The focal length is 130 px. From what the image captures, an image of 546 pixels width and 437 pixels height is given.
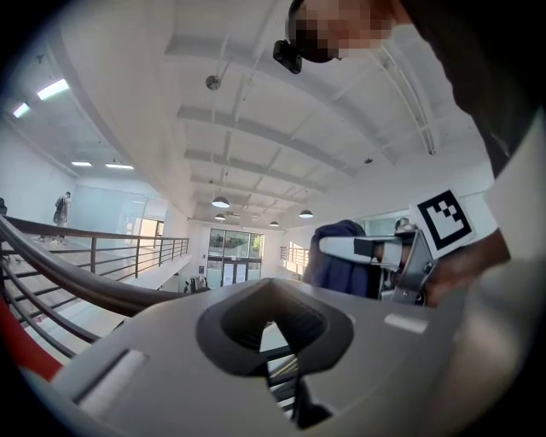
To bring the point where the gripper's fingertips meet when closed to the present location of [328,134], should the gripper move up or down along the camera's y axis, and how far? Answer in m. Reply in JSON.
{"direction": "up", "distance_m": 2.050}

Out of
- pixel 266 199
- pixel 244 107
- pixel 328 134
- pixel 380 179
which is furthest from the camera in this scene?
pixel 266 199

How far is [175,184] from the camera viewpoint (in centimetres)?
340.6

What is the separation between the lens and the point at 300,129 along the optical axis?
100.82 inches

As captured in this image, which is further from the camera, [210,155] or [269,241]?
[269,241]

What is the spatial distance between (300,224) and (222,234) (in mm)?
4176

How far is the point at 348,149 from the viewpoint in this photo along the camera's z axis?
9.707ft

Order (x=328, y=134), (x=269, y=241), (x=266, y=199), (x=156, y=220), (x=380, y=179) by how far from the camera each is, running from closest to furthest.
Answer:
(x=328, y=134) → (x=380, y=179) → (x=156, y=220) → (x=266, y=199) → (x=269, y=241)

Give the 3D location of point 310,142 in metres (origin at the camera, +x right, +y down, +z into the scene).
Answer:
(1.004, -1.947, 2.955)

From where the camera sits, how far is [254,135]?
258.8cm

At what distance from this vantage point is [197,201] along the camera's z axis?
633.5 cm

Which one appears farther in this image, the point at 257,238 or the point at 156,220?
the point at 257,238

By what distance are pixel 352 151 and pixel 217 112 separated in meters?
3.519

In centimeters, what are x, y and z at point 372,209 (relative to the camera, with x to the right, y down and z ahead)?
(312.7, -29.0, 341.8)

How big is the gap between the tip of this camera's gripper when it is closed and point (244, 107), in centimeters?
305.9

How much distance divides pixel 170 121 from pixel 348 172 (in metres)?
5.070

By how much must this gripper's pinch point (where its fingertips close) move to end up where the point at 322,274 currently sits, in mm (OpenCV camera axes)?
(65, 28, 62)

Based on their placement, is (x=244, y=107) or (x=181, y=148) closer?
(x=244, y=107)

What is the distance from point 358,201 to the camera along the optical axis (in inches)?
150.40

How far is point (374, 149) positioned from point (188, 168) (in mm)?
5905

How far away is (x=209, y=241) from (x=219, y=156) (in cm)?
458.8

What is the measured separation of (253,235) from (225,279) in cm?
294.6

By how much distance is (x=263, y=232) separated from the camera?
24.027 ft

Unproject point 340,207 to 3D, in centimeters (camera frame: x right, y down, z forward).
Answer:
(254.4, -40.6, 441.4)

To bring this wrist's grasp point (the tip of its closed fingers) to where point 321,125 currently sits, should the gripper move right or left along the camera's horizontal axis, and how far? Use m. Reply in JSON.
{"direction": "right", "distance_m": 1.077}

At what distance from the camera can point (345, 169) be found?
3.730m

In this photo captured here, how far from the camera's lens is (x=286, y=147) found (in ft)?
9.586
